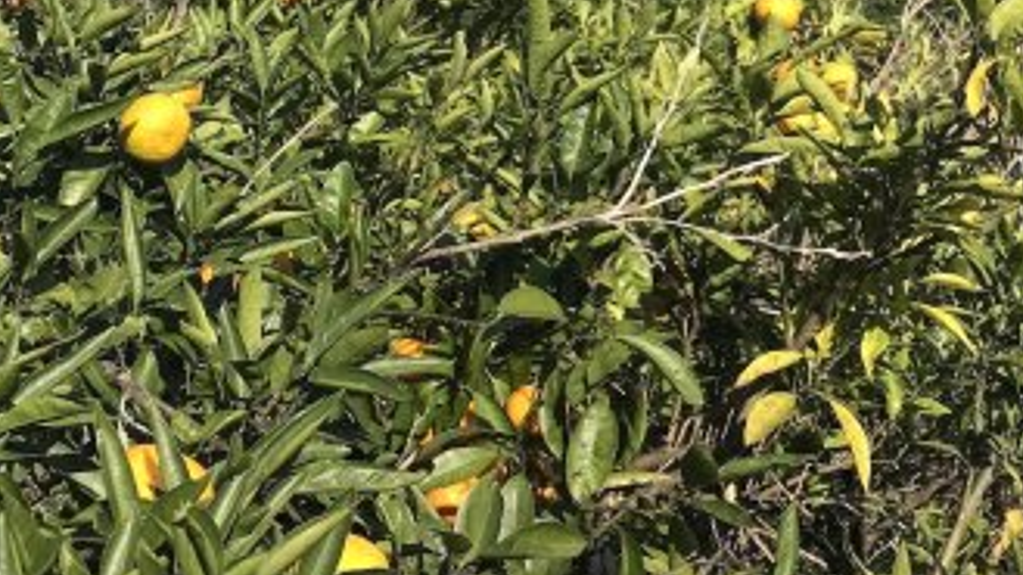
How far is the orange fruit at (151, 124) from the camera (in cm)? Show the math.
Endpoints: (118, 129), (193, 129)
Actual size ≈ 9.5 cm
Apparent size = 193 − 118 = 75 px
Focal length ≈ 1410 px
Distance = focal length × actual size ÷ apparent size = 1410 × 9.5 ÷ 75 = 178.6 cm
